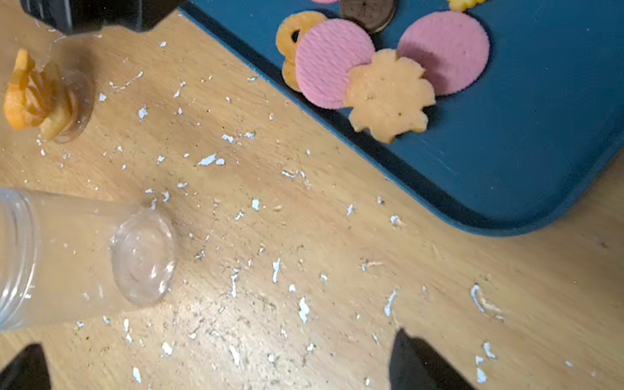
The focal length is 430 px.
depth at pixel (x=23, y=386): 8.3 centimetres
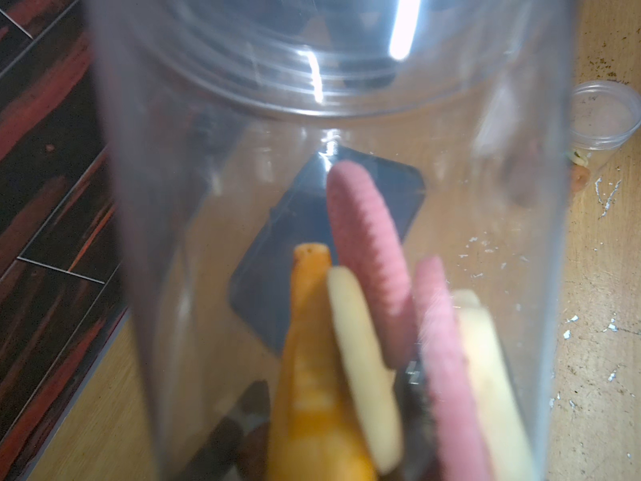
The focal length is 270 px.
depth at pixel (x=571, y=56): 38.5 centimetres
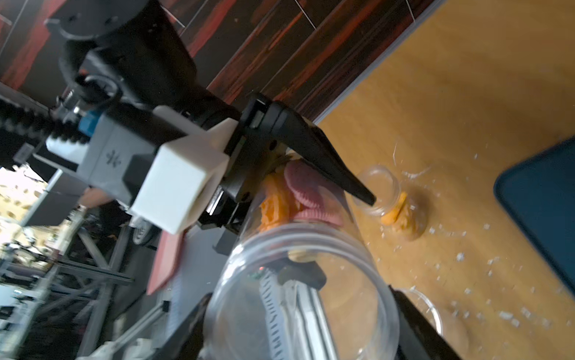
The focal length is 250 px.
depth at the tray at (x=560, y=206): 28.5 centimetres
